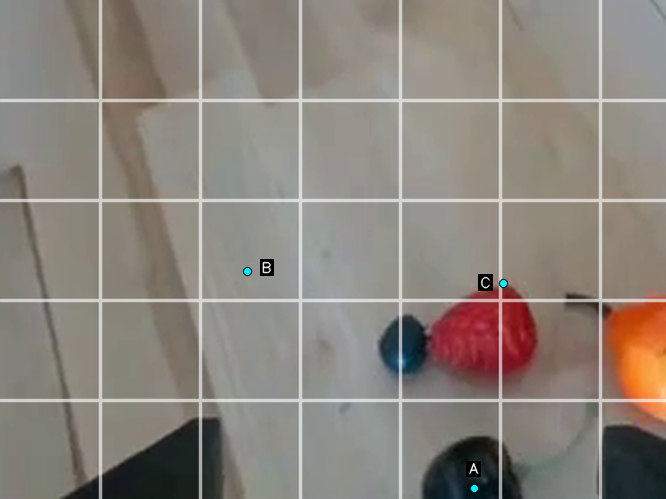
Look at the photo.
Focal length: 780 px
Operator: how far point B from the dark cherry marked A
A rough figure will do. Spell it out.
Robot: Ten centimetres.
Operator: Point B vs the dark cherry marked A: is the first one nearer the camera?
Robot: No.
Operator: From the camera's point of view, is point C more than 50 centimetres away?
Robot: No.
